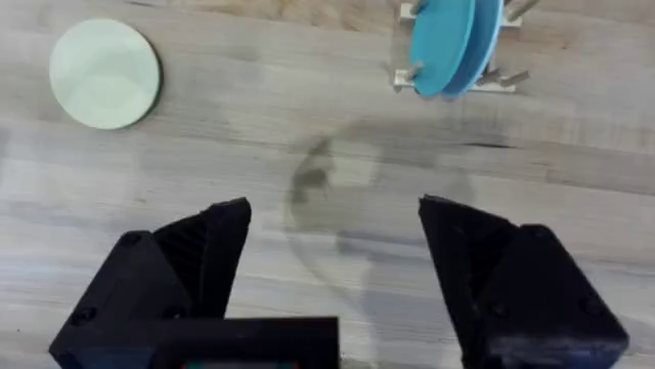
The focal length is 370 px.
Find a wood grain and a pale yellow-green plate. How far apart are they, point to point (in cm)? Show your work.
Wood grain: pixel (280, 126), depth ≈ 41.0 cm
Pale yellow-green plate: pixel (105, 72), depth ≈ 40.1 cm
Offset in the image plane ≈ 19.5 cm
Depth offset = 41.0 - 40.1 = 0.9 cm
Straight-line distance = √(offset in the image plane² + depth offset²) = √(19.5² + 0.9²) = 19.5 cm
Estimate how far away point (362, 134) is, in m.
0.413
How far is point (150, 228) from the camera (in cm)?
41.9
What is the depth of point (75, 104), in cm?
40.4
